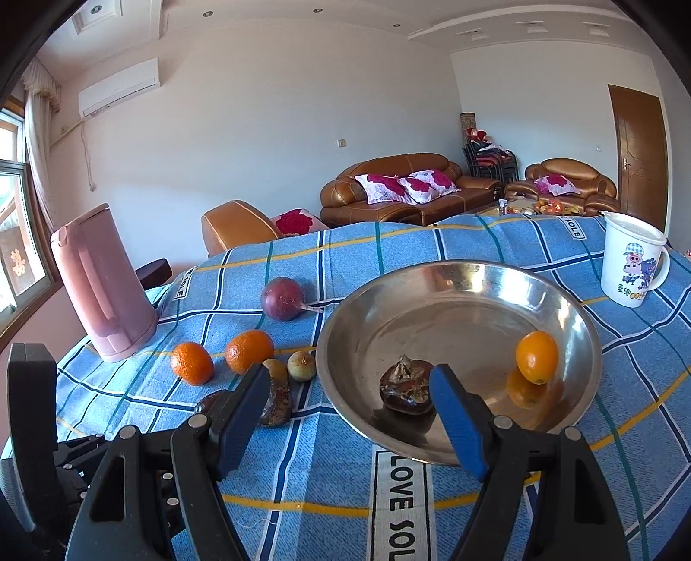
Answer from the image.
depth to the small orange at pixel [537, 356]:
6.0 in.
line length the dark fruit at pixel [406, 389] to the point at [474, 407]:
3.6 in.
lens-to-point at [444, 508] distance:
4.2 in.
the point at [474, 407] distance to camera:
3.1 in.
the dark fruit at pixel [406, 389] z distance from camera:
6.5 in.
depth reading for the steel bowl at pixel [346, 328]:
9.5 in.
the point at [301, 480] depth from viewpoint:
5.3 in.
